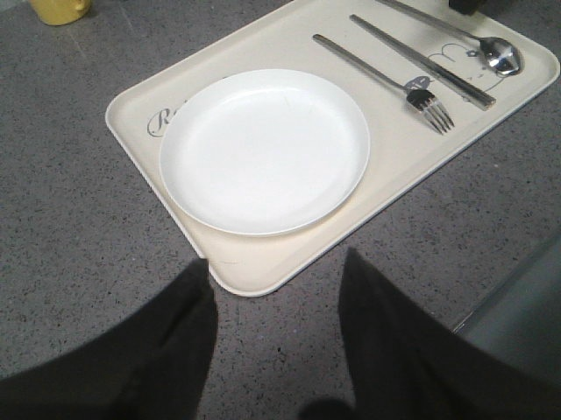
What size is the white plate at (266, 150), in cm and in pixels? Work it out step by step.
Physical size ≈ 18.2 cm
Edge pixels: (160, 152), (368, 152)
Size in pixels = 368 - 160 = 208 px
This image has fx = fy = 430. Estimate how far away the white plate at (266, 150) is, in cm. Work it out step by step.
Depth = focal length × physical size / size in pixels = 430 × 18.2 / 208 = 37.6 cm
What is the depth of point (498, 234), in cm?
32.7
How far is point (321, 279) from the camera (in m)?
0.321
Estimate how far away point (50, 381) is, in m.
0.064
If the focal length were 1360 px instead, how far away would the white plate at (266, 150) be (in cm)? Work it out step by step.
Depth = focal length × physical size / size in pixels = 1360 × 18.2 / 208 = 119.0 cm
